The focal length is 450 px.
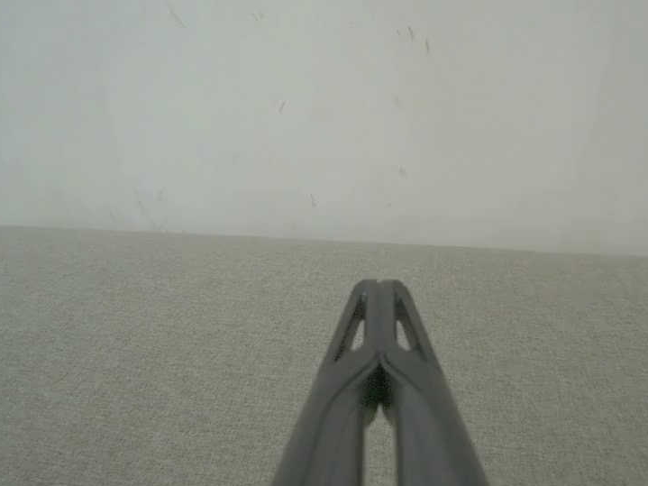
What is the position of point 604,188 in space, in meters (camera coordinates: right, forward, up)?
(0.349, 0.511, 0.067)

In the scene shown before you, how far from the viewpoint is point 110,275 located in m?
0.433

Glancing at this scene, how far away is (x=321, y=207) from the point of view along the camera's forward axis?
62.8 centimetres

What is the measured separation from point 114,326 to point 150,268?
0.294 ft

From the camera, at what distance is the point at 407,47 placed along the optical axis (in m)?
0.489

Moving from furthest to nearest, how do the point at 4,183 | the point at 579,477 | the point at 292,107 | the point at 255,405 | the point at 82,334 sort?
the point at 4,183
the point at 292,107
the point at 82,334
the point at 255,405
the point at 579,477

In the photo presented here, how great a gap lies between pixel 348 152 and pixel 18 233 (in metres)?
0.390

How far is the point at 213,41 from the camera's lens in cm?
54.5

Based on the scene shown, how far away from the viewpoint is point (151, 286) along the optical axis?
412 mm

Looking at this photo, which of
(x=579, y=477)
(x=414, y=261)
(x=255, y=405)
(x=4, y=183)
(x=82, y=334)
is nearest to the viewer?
(x=579, y=477)

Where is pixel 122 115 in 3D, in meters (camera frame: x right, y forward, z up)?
(-0.270, 0.632, 0.172)

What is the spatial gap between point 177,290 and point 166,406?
132mm

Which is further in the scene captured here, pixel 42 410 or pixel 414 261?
pixel 414 261

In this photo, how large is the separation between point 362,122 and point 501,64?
0.575ft

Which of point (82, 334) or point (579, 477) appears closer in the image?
point (579, 477)

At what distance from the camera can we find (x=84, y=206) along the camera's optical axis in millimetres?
735

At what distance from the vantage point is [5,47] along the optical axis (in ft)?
2.043

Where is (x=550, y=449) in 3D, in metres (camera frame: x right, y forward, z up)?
(0.125, 0.233, -0.115)

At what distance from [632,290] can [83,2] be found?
2.235ft

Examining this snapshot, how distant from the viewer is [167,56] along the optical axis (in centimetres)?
57.0

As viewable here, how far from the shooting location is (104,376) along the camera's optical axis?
31.2 cm

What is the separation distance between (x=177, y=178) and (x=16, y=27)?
26.9cm
